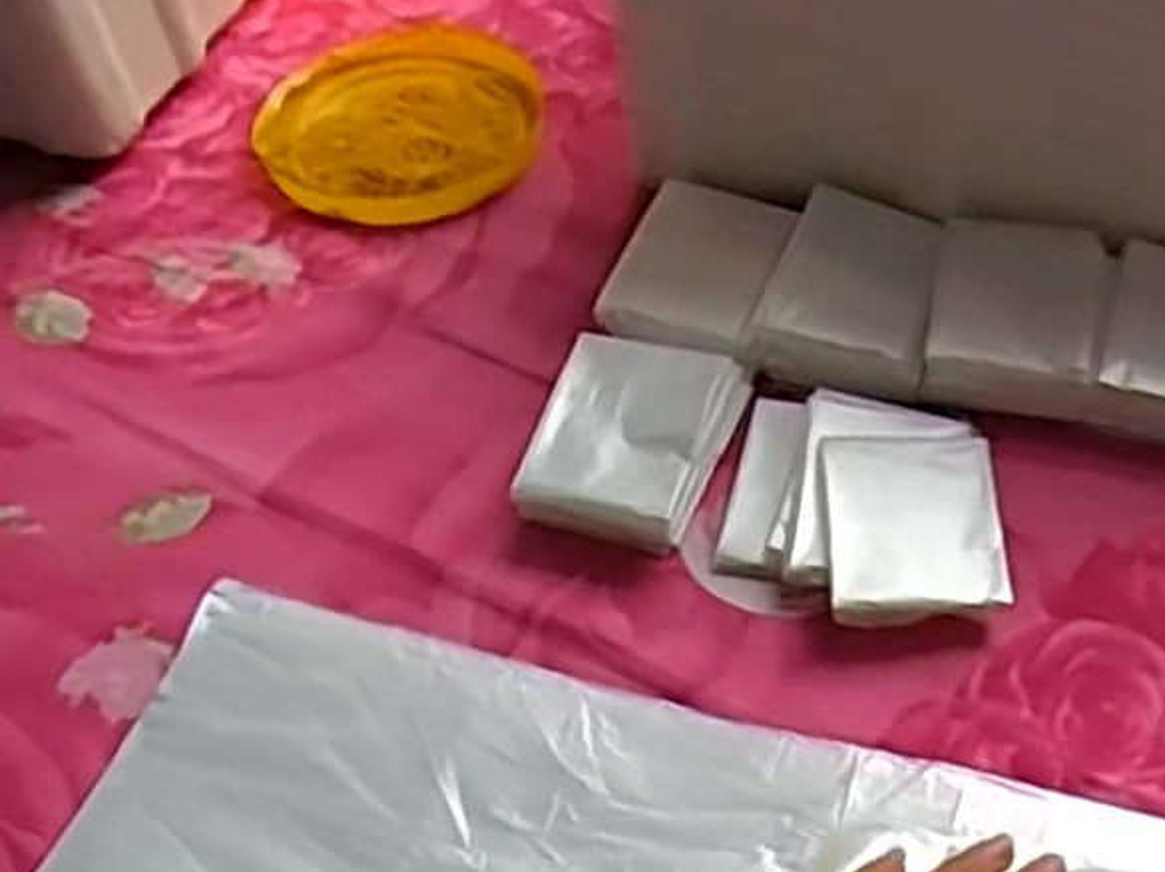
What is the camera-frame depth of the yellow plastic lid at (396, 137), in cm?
69.7
